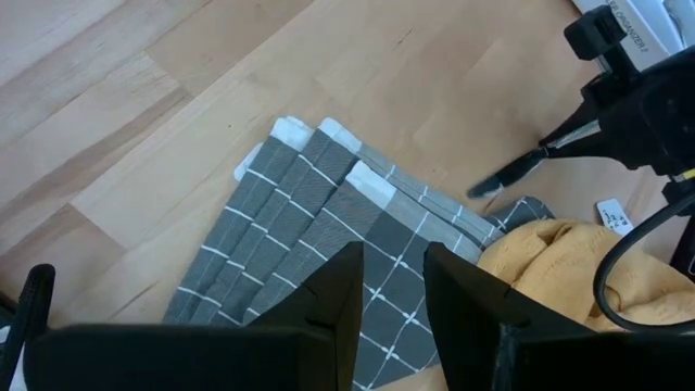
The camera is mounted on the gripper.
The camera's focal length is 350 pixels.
i need the depth for the spot at pixel [201, 79]
A: 14.6 cm B: 26.2 cm
=> B
Estimate the distance from the camera to the grey checked towel at [315, 255].
A: 12.3 cm B: 127.0 cm C: 58.3 cm D: 26.8 cm
=> D
Need the farther of the spot at pixel [263, 104] and the spot at pixel [516, 201] from the camera.
A: the spot at pixel [516, 201] B: the spot at pixel [263, 104]
=> A
